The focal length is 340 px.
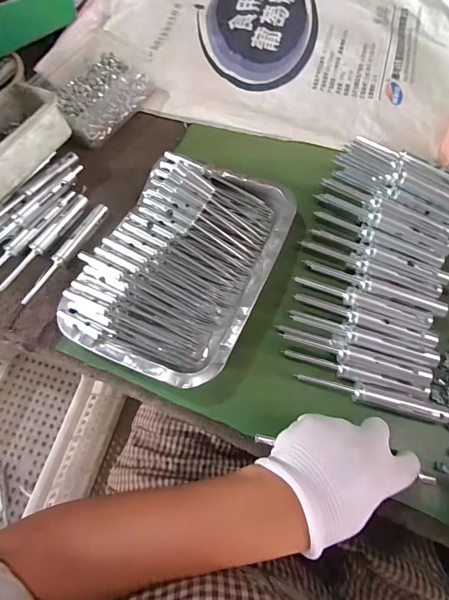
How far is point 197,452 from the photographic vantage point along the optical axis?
0.477 metres

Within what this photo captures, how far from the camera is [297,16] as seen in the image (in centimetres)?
52.1

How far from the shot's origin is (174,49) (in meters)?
0.500

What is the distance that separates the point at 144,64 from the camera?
18.94 inches

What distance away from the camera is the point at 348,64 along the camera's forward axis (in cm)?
49.4

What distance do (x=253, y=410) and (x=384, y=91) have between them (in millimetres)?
479

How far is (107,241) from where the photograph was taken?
1.151 feet

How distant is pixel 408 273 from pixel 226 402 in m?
0.236

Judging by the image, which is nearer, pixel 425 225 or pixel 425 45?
pixel 425 225

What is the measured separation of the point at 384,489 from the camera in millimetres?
260

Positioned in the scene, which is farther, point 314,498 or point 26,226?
point 26,226

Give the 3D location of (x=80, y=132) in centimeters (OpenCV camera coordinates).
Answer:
(-18.9, -22.2, 44.1)

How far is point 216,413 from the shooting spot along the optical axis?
1.133ft

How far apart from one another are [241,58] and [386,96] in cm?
22.4

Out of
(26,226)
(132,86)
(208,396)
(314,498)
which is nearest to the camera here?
(314,498)

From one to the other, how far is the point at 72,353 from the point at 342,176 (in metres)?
0.370

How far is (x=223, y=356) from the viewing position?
321 millimetres

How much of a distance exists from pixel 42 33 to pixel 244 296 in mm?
491

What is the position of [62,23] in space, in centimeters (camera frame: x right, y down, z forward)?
(-24.4, -41.7, 49.6)

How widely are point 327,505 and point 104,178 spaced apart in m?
0.430

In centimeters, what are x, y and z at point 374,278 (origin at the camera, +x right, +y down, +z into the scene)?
(16.2, -2.4, 36.2)

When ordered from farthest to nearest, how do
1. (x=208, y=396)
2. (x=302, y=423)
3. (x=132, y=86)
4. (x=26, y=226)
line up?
1. (x=132, y=86)
2. (x=26, y=226)
3. (x=208, y=396)
4. (x=302, y=423)

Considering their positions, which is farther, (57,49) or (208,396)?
(57,49)
